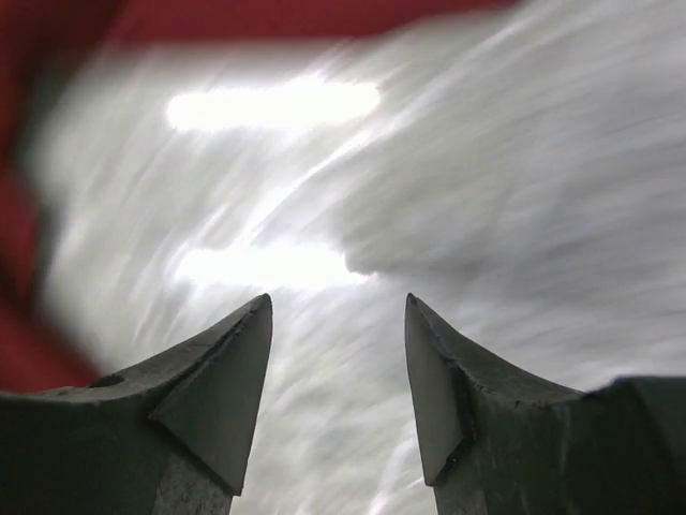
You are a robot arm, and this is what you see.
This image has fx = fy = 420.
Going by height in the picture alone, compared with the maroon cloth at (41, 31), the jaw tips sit lower.
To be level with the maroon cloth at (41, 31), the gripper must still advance 11.7 centimetres.
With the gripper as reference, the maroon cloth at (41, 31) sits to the left.
